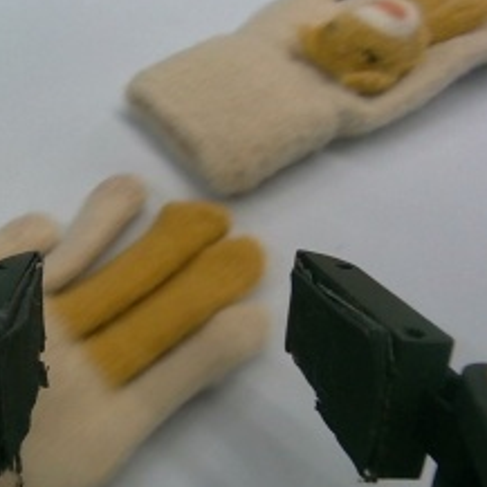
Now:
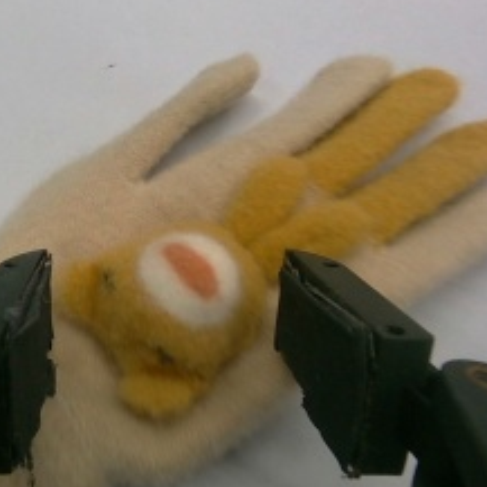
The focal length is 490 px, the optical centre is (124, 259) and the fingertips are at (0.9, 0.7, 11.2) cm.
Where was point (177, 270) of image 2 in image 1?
[382, 8]
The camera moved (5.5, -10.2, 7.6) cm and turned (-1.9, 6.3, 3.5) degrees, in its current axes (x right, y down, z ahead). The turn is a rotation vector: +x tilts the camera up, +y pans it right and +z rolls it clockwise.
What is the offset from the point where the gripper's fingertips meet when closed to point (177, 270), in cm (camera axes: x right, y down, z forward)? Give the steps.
In image 1: (382, 8)
Lens distortion: small
Corrected for the turn = (382, 8) rotated by (1.9, -6.3, -3.5) degrees = (305, -13)
Shift in y = -13 - 270 = -283 px
Pixels from centre = -13 - 259 = -272 px
Depth = (focal length * move down - pixels from centre * move ahead) / shift = (490 * (-10.2) - (-272) * 7.6) / (-283) = (-4998 - (-2067.2)) / (-283) = -2930.8 / (-283) = 10.4 cm
Right of the camera = (x - centre x) * depth / focal length = (177 - 124) * 10.4 / 490 = 1.1 cm
Down from the camera = (y - centre y) * depth / focal length = (270 - 259) * 10.4 / 490 = 0.2 cm
Offset = (right, down, depth) - fingertips = (1.1, 0.2, 10.4) - (0.9, 0.7, 11.2) = (0.2, -0.5, -0.8) cm
Between the fingers? yes
